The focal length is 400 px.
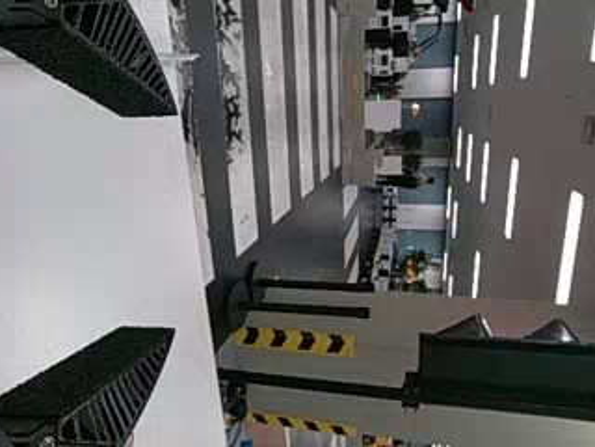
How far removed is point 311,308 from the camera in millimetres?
2504

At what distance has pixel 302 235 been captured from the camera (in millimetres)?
4343

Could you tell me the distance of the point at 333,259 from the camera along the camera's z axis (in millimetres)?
6213

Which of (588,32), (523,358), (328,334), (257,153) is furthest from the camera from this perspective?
(588,32)

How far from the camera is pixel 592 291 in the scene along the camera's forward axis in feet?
10.959

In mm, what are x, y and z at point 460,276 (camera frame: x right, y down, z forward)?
(4338, 1412, 10505)

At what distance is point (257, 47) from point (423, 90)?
1195.6cm

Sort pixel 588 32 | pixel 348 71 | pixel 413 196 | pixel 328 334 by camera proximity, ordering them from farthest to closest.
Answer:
pixel 413 196 > pixel 348 71 > pixel 588 32 > pixel 328 334

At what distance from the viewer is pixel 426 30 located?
12500 mm

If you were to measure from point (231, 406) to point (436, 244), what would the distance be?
42.658 feet

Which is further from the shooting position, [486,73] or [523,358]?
[486,73]

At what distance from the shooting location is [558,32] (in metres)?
4.290

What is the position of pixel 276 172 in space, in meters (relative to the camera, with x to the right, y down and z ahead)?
(-0.177, -0.437, 3.454)

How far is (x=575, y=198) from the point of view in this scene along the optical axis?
145.23 inches

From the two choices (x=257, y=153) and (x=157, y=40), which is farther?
(x=257, y=153)

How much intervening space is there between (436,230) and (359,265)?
6.164 meters

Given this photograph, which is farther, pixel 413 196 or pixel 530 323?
pixel 413 196

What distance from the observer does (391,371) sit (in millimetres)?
2501

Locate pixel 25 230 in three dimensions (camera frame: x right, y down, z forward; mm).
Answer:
(-261, 6, 400)

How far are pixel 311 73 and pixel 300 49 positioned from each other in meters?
0.485

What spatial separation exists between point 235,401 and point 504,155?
606.1 cm

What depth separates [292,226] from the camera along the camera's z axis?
3.967 meters

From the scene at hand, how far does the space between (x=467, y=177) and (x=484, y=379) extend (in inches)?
376.75
